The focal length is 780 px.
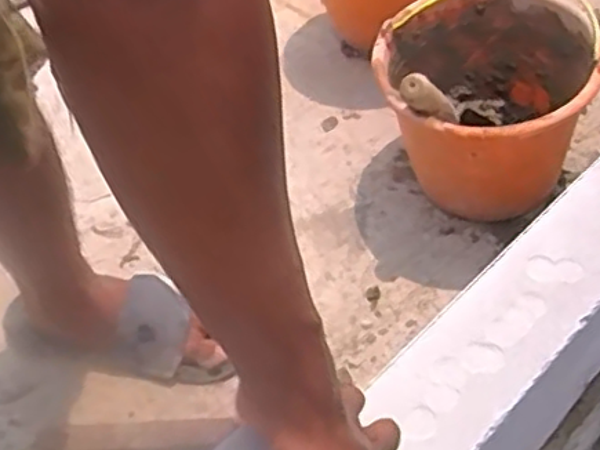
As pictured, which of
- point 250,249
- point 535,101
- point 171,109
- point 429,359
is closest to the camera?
point 171,109

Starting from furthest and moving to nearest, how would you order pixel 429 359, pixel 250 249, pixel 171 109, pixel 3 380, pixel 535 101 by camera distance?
pixel 535 101 > pixel 3 380 > pixel 429 359 > pixel 250 249 > pixel 171 109

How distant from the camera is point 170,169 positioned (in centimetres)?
36.0

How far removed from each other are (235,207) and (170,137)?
5.1 centimetres

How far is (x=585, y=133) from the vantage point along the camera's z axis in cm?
116.7

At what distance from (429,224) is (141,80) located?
77.7cm

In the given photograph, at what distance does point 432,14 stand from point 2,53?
62.9 centimetres

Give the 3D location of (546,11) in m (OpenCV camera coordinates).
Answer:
(0.348, -0.300, 1.036)

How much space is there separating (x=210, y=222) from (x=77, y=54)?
101 mm

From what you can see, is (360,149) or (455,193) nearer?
(455,193)

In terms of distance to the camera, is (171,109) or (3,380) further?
(3,380)

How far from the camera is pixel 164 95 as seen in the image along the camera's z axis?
33.4 cm

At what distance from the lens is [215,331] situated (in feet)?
1.410

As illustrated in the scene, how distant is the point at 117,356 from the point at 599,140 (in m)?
0.745

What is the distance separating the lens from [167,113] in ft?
1.110

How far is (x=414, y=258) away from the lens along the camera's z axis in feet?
3.392

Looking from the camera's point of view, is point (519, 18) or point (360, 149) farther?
point (360, 149)

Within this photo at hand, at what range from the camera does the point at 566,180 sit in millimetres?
1093

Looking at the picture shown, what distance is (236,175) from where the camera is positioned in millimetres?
367

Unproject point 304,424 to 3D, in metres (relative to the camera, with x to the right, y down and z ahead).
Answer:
(0.005, 0.107, 0.446)

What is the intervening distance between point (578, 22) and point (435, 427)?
60.8 cm

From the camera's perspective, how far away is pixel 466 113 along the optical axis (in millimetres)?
977

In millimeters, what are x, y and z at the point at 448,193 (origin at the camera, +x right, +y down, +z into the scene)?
(202, -42, 1036)
